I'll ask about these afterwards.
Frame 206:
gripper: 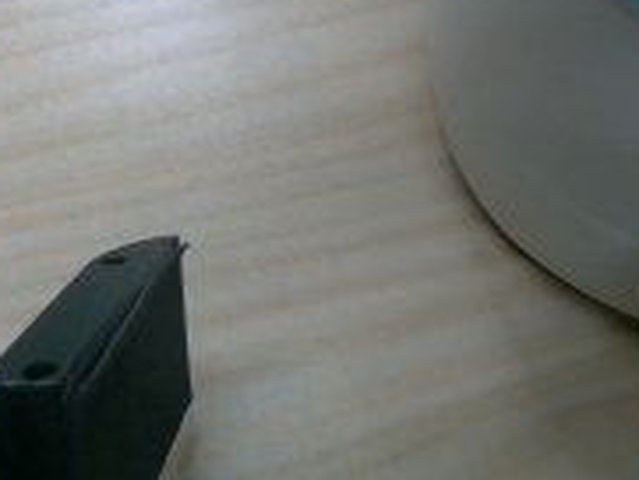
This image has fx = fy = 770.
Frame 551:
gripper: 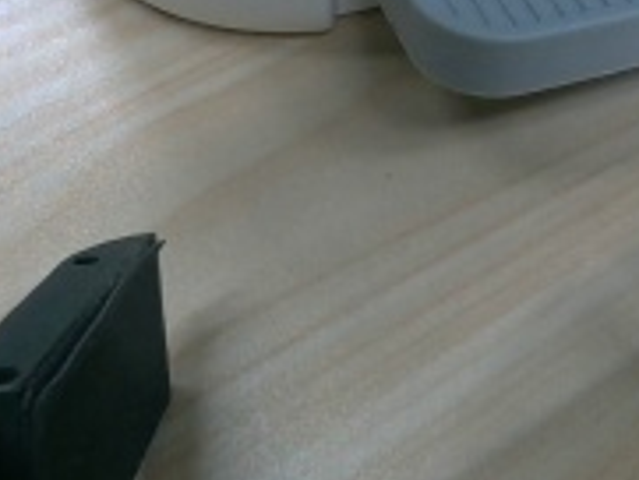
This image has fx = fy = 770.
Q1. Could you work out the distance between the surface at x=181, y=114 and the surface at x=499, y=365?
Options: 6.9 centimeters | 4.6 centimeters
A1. 6.9 centimeters

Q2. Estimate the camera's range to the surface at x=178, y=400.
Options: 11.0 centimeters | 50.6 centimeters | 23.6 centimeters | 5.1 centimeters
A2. 11.0 centimeters

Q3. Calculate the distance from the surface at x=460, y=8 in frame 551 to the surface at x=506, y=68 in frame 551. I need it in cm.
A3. 1.0 centimeters

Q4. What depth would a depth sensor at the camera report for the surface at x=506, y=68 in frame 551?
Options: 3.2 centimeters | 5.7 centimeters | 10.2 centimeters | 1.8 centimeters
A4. 10.2 centimeters

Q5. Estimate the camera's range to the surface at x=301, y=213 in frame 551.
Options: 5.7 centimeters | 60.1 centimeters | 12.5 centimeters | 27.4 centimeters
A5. 12.5 centimeters

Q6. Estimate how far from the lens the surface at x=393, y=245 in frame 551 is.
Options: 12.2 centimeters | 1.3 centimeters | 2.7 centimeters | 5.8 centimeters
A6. 12.2 centimeters

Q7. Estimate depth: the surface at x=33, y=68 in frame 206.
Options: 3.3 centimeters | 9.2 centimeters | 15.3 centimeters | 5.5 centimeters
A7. 15.3 centimeters

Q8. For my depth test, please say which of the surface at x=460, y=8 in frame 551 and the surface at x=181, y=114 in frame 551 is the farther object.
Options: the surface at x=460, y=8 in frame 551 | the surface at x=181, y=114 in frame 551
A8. the surface at x=181, y=114 in frame 551

